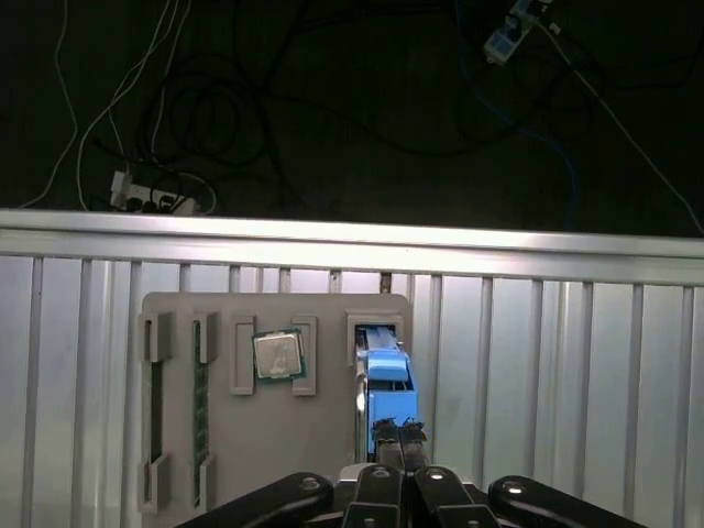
If I'm looking through this camera, how far away is pixel [660, 156] in inches? Number only.
45.2

which one closer to camera, pixel [98, 47] or the ribbed metal tabletop at [572, 374]?
ribbed metal tabletop at [572, 374]

Which is closer to where the photo was taken from, the memory stick at [199, 385] or pixel [295, 180]?
memory stick at [199, 385]

need distance the processor chip at [276, 354] to the ribbed metal tabletop at [572, 374]
(Unit: inches) Number only.
9.1

What's nearer the camera in this picture, the processor chip at [276, 354] or the disk at [387, 370]?
disk

Does the grey fixture tray at [329, 315] lie beyond 8.1 in of the camera? Reply YES or NO.
YES

Between pixel [61, 506] and the power strip at [144, 195], which is at greater depth?
power strip at [144, 195]

